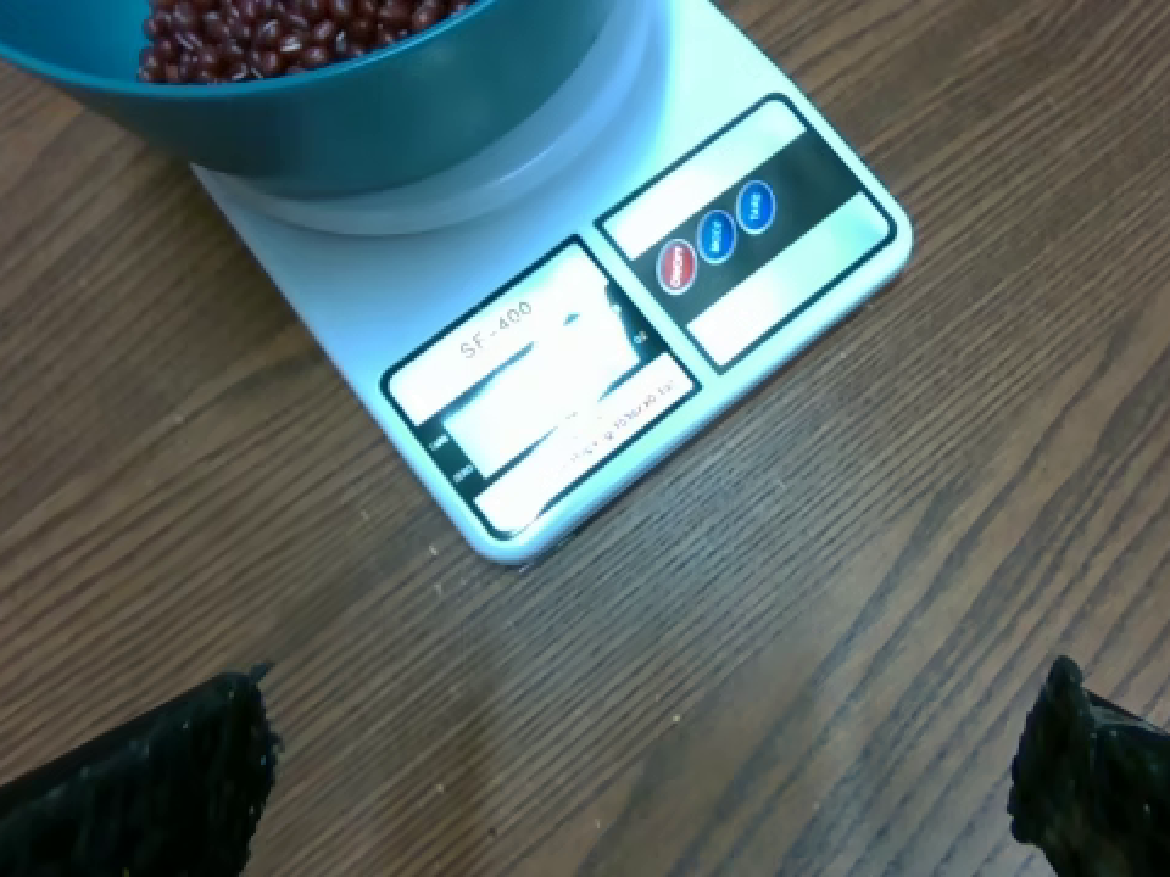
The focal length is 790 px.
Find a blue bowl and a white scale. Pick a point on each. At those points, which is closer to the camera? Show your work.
Blue bowl: at (344, 130), depth ≈ 16.0 cm
White scale: at (549, 300), depth ≈ 21.5 cm
Depths: 16.0 < 21.5
Closer to the camera: blue bowl
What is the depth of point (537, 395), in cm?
21.0
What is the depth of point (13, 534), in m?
0.223
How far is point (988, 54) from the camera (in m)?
0.254
